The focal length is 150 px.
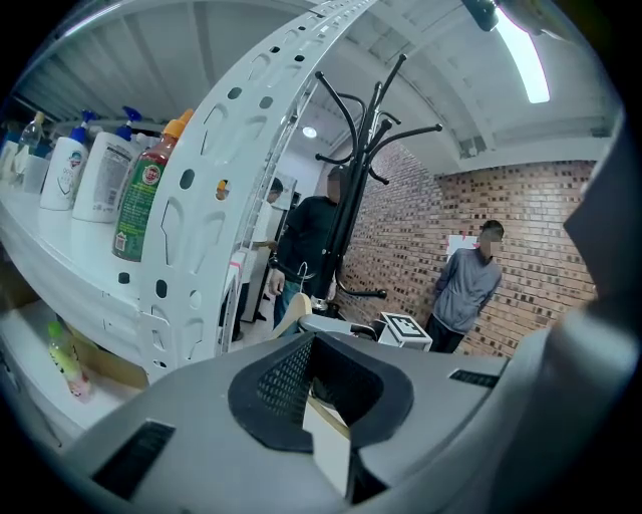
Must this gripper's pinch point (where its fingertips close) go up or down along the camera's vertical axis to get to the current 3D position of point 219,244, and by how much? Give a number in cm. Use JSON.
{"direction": "up", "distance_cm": 5.8}

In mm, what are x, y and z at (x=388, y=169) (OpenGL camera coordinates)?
(1332, 1602, -2514)

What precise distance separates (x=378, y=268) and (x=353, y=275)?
559 millimetres

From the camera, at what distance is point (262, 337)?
56.99 inches

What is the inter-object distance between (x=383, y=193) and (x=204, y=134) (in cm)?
291.8

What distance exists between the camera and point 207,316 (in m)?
0.071

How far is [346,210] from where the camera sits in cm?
34.4

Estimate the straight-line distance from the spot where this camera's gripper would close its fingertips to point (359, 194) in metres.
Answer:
0.322

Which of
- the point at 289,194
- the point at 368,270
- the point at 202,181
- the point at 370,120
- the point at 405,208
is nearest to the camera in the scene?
the point at 202,181

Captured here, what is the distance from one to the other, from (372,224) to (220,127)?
2727 mm

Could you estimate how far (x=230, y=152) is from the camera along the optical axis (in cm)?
6.6

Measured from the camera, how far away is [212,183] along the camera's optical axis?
0.212 ft

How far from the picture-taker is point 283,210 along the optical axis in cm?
162.7

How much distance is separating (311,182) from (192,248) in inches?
247.98

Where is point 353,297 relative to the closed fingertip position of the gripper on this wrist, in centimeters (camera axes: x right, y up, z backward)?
(57.1, -68.8, -230.9)

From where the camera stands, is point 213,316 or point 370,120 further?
point 370,120

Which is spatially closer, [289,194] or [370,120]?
[370,120]

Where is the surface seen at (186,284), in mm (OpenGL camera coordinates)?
(-71, -17, -65)

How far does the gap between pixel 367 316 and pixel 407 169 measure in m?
2.433

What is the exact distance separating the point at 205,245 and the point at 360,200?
0.347 meters

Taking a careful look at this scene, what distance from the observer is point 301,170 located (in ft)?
17.610

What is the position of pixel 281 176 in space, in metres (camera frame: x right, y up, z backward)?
(-0.430, 0.888, -1.606)

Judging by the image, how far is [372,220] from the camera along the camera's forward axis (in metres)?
2.590

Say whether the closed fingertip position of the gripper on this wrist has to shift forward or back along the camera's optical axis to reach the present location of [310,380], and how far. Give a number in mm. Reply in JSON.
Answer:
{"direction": "back", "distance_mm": 20}

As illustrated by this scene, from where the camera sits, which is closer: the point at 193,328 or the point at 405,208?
the point at 193,328

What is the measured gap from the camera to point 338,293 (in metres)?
2.814

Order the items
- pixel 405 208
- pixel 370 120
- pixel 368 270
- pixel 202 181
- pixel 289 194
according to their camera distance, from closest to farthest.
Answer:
pixel 202 181 < pixel 370 120 < pixel 289 194 < pixel 405 208 < pixel 368 270
